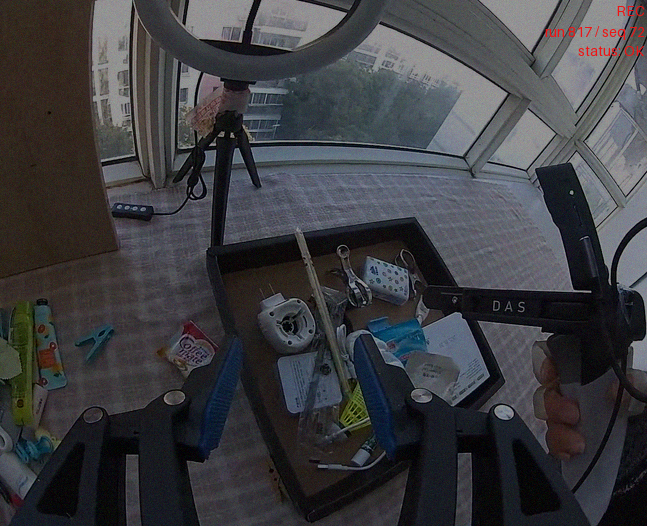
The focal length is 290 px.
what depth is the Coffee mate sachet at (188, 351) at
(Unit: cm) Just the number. 26.9
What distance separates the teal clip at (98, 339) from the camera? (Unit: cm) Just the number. 22.8
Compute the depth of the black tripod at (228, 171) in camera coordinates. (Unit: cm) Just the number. 30.5
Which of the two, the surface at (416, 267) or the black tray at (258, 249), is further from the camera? surface at (416, 267)
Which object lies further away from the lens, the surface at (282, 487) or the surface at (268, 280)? surface at (268, 280)
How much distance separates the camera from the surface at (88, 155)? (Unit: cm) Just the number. 20.7
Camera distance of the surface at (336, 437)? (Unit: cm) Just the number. 26.7
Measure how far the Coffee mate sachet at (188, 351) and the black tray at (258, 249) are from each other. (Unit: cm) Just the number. 14.2
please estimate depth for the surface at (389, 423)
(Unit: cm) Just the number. 6.9
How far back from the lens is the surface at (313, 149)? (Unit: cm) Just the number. 53.2
